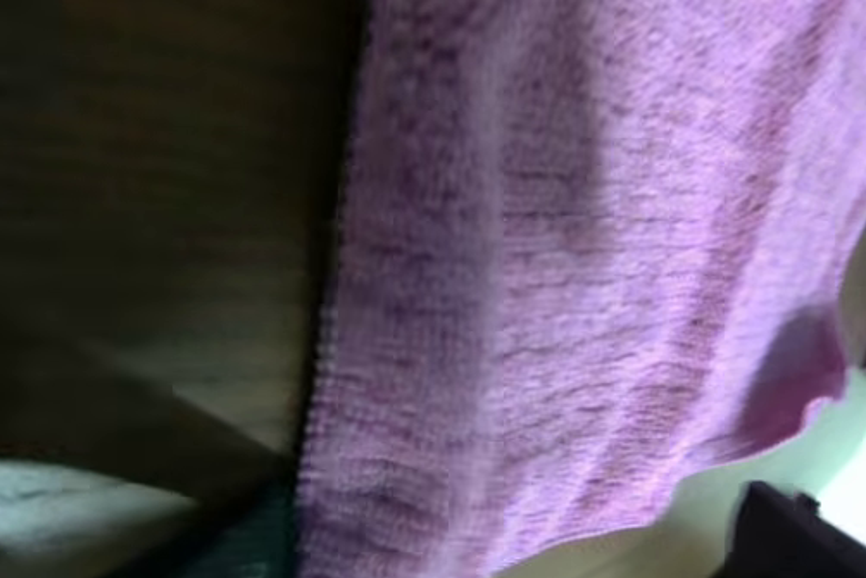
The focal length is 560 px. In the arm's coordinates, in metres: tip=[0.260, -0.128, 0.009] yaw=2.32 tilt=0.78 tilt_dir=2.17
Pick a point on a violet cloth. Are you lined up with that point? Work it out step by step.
Violet cloth: at (625, 154)
Spot straight below the gripper: (441, 456)
Offset right in the picture ≈ 0.052 m
Offset up in the picture ≈ 0.047 m
Picture right, in the arm's axes = (cos(yaw), sin(yaw)) = (cos(2.32), sin(2.32)) = (-0.681, 0.732)
Picture up, in the arm's axes = (-sin(yaw), cos(yaw)) = (-0.732, -0.681)
Move = offset right · picture right + offset up · picture up = 0.052 · (-0.681, 0.732) + 0.047 · (-0.732, -0.681) = (-0.070, 0.006) m
Goal = tip + move = (0.260, -0.128) + (-0.070, 0.006) = (0.190, -0.122) m
Distance to move = √((-0.070)² + 0.006²) = 0.070 m
Lined up (within 0.02 m)? 0.070 ≥ 0.02, so no
